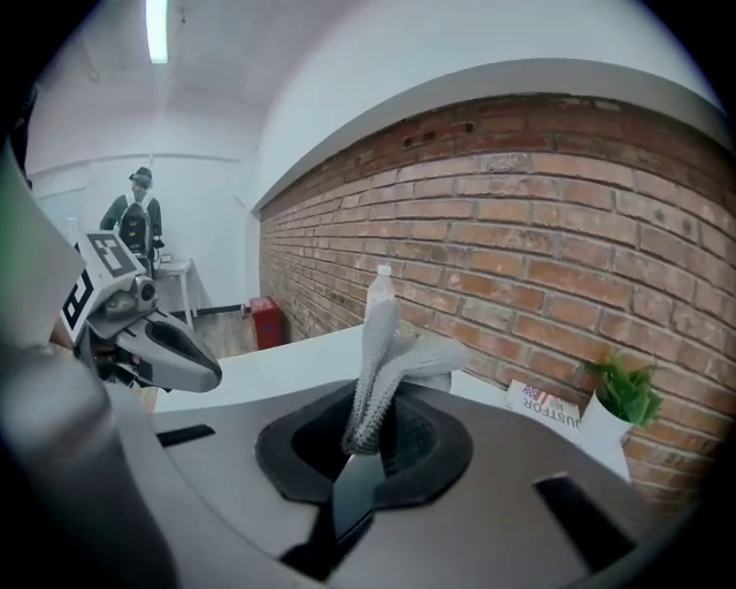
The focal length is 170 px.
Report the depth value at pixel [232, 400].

About 22.6 centimetres

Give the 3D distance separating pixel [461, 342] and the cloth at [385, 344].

About 37.5 centimetres

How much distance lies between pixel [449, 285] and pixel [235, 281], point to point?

About 270.6 centimetres

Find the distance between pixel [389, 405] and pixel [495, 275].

About 38.3 centimetres

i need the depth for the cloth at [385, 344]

About 10.5 centimetres

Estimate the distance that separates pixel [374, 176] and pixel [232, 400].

About 74.0 centimetres

